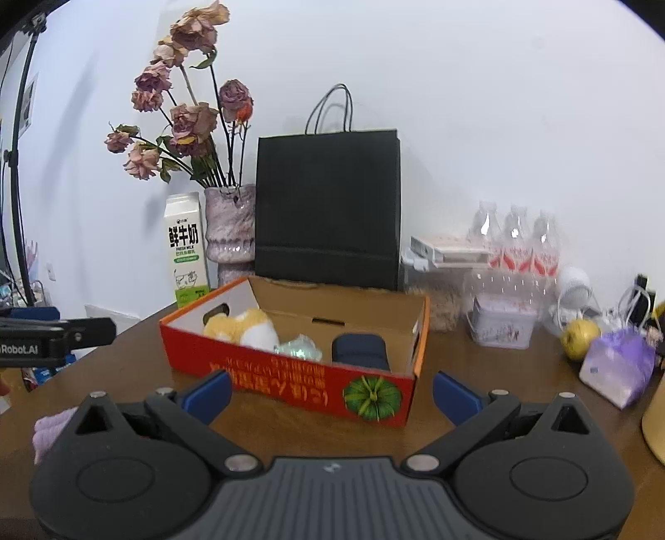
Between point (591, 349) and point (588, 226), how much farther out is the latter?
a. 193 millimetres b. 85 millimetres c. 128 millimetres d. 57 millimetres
c. 128 millimetres
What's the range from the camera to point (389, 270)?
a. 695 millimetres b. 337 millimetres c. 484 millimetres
c. 484 millimetres
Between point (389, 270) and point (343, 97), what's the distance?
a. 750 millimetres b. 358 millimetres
b. 358 millimetres
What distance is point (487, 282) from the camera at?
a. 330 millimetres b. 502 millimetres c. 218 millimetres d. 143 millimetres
b. 502 millimetres
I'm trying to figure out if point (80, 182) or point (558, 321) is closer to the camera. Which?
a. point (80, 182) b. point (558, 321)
b. point (558, 321)
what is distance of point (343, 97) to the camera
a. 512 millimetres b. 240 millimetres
a. 512 millimetres
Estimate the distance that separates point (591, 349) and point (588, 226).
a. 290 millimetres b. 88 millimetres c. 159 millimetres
a. 290 millimetres
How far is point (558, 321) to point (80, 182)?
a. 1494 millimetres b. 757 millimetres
a. 1494 millimetres
